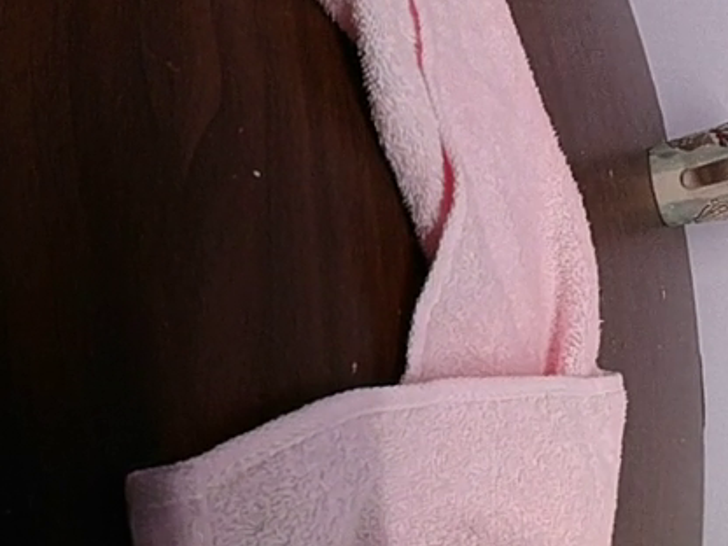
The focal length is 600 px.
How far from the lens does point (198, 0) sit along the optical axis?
0.133 meters

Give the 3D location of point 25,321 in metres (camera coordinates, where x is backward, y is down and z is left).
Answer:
(-0.092, 0.008, 0.059)

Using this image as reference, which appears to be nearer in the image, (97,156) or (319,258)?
(97,156)

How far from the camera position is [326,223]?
154 mm

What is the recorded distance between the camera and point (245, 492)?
0.353ft

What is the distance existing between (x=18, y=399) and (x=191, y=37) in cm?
9.0

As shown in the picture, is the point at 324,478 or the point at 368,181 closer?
the point at 324,478

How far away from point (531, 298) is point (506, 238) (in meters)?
0.023

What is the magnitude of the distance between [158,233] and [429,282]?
79mm

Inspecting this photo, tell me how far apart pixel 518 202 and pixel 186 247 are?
0.136 m

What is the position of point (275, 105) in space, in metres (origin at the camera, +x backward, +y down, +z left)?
(-0.147, -0.043, 0.022)

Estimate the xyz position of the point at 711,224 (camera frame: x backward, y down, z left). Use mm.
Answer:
(-578, -56, -383)

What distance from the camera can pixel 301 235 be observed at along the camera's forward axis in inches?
5.80

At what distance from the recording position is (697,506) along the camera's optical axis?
525 millimetres

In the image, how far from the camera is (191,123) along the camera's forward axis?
0.413 ft

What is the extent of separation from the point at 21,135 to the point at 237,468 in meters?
0.076

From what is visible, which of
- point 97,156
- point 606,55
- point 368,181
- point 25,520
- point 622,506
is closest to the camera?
point 25,520

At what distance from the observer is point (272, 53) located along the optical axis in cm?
14.9

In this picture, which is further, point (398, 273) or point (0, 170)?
point (398, 273)

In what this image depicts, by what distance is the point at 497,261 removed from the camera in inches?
7.63

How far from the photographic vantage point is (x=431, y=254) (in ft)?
0.585

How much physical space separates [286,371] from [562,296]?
0.130 metres

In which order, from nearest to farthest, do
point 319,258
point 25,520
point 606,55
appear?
1. point 25,520
2. point 319,258
3. point 606,55
